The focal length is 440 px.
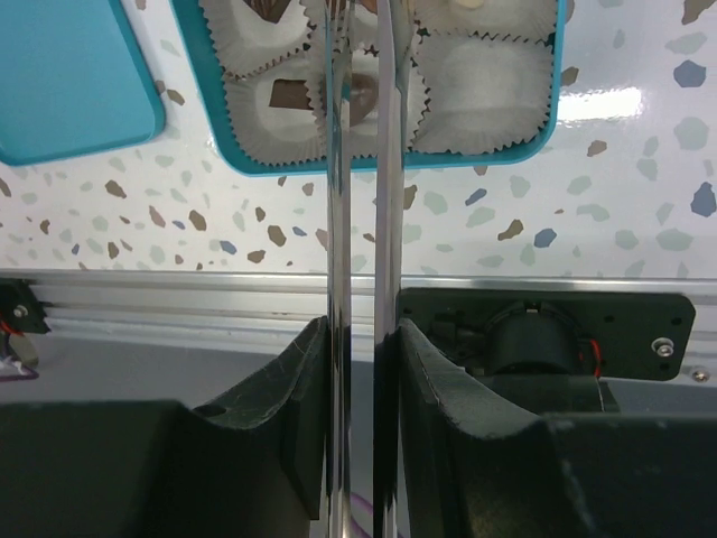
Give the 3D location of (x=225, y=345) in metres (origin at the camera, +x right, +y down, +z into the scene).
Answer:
(-0.140, 0.069, 0.434)

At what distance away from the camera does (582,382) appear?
216 millimetres

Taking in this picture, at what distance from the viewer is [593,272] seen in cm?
29.6

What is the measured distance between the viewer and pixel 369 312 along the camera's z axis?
1.189 ft

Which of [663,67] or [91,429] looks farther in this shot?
[663,67]

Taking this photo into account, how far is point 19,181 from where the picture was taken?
392mm

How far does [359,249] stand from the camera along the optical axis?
336 mm

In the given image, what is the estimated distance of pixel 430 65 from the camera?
0.806 ft

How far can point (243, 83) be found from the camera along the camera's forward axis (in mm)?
261

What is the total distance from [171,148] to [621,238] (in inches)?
12.68

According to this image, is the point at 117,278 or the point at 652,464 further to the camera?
the point at 117,278

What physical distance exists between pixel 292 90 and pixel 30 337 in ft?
1.602

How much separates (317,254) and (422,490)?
28.1 centimetres

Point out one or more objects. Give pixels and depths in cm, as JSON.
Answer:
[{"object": "tweezers", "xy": [333, 224], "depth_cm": 13.4}, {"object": "teal box", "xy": [471, 160], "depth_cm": 22.7}]

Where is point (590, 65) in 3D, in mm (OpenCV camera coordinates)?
(119, -112, 233)

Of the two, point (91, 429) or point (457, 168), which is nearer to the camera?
point (91, 429)

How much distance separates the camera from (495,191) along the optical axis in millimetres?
284

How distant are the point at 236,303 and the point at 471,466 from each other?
0.373 m
